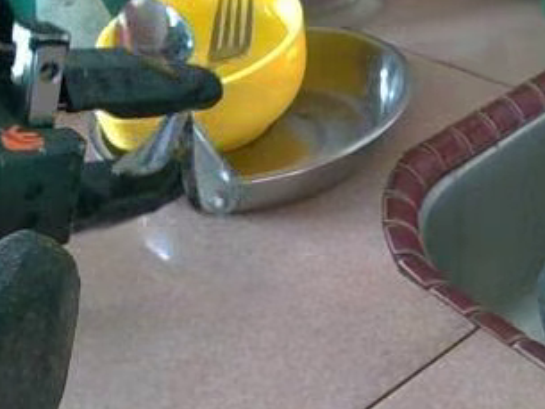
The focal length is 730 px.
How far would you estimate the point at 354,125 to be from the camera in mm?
356

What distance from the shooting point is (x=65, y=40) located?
210mm

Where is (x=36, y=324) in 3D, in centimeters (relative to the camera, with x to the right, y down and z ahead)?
(-2.7, 1.4, 8.1)

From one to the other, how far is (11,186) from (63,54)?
0.146 feet

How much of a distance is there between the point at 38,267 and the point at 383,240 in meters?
0.226

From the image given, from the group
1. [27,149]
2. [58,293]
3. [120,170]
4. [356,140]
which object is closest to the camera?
[58,293]

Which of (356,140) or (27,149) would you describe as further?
(356,140)

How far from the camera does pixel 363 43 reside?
0.382 metres

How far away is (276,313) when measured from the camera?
10.79 inches

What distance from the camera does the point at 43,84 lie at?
0.207m

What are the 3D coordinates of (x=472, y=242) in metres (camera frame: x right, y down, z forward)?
(0.103, 0.019, 0.370)

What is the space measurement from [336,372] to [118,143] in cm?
15.9

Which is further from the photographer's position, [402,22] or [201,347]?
[402,22]

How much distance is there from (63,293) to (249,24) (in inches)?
12.26

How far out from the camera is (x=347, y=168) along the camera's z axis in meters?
0.320

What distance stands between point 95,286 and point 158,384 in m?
0.068

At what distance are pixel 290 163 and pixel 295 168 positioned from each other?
1.34 inches

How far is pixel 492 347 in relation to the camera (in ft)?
0.803

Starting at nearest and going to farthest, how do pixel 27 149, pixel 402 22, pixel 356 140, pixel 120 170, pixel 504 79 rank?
pixel 27 149
pixel 120 170
pixel 356 140
pixel 504 79
pixel 402 22

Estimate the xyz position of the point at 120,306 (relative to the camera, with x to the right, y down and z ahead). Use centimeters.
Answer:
(-6.3, 4.2, 29.3)

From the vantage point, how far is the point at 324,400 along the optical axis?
0.238 m

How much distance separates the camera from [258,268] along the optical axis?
296 mm

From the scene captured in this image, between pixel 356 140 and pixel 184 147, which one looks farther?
pixel 356 140
